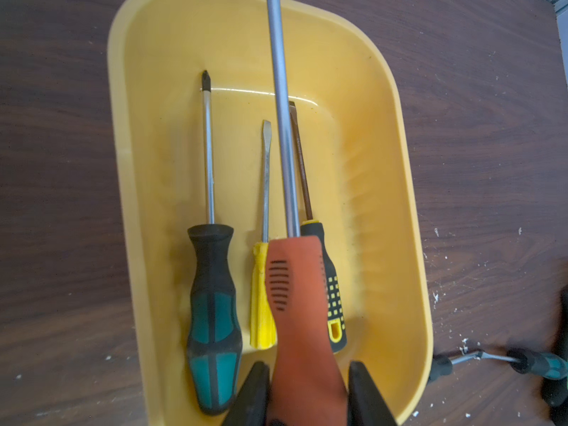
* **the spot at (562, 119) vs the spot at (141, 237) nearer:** The spot at (141, 237).
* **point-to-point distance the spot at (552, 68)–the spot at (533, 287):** 39.0 cm.
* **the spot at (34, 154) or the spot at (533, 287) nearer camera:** The spot at (34, 154).
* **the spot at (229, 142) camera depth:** 19.1 cm.
